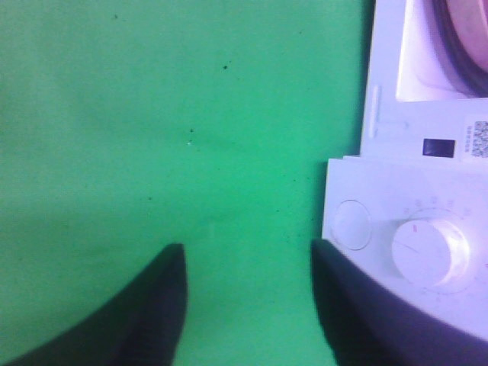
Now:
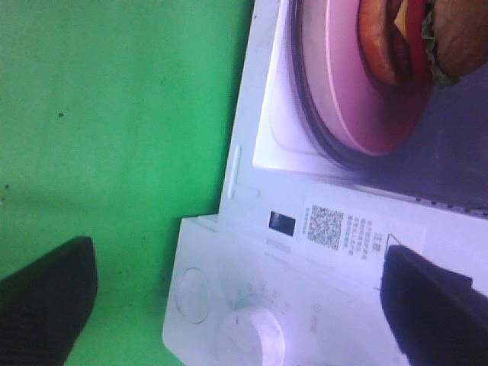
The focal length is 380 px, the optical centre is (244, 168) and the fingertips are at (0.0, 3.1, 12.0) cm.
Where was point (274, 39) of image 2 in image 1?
out of view
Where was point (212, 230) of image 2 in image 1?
[364, 162]
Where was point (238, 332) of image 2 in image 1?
[417, 239]
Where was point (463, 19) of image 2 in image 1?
out of view
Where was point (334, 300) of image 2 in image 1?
out of view
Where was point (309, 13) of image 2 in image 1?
out of view
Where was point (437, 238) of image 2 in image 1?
out of view
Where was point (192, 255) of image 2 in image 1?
[345, 189]
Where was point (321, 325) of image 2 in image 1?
out of view
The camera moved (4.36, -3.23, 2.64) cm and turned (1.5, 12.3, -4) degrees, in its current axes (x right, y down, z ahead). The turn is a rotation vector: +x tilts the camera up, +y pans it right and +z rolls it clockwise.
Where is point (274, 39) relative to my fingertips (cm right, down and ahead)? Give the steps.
In image 1: out of view, so can't triangulate
Estimated depth ≈ 23.8 cm
Right of the camera = (x - centre x) · depth / focal length = (274 - 244) · 23.8 / 380 = 1.9 cm
Down from the camera = (y - centre y) · depth / focal length = (39 - 168) · 23.8 / 380 = -8.1 cm
Offset = (right, down, depth) - fingertips = (1.9, -8.1, 23.8) - (0.0, 3.1, 12.0) = (1.9, -11.2, 11.8) cm
Between the fingers? no
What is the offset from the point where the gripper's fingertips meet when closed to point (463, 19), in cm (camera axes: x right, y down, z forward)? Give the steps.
In image 1: out of view, so can't triangulate
Estimated depth ≈ 27.0 cm
Right of the camera ≈ 15.3 cm
Down from the camera ≈ -10.5 cm
Offset = (right, down, depth) - fingertips = (15.3, -10.5, 27.0) - (0.0, 3.1, 12.0) = (15.3, -13.6, 15.0) cm
Between the fingers? no
